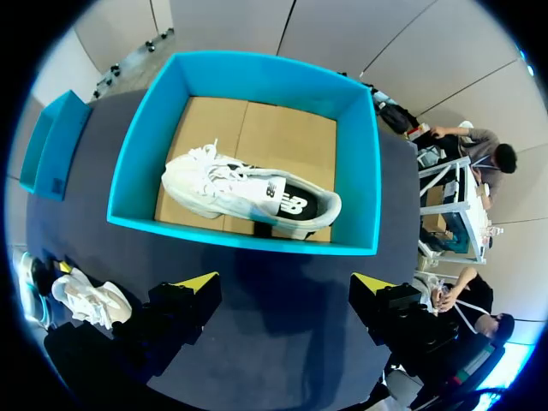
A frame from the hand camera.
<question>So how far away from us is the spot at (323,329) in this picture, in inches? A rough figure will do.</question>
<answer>13 in.</answer>
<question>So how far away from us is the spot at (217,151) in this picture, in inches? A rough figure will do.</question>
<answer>13 in.</answer>
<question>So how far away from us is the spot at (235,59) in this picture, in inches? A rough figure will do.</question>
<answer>9 in.</answer>
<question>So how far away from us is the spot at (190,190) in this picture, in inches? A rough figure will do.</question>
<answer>9 in.</answer>
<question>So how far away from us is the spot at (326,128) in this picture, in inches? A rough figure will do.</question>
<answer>15 in.</answer>
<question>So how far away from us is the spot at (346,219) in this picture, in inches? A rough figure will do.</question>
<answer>12 in.</answer>
